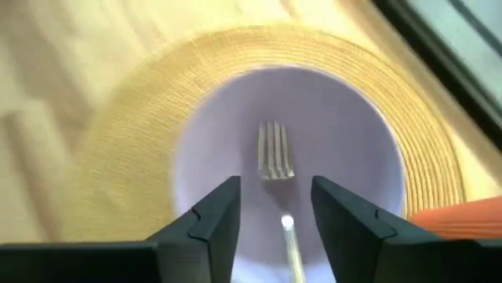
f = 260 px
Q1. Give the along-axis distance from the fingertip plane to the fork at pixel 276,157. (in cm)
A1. 8.5 centimeters

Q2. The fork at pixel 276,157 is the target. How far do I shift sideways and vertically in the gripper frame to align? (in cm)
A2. 0.7 centimeters right, 2.5 centimeters down

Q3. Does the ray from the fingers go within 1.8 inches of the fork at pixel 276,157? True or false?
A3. true

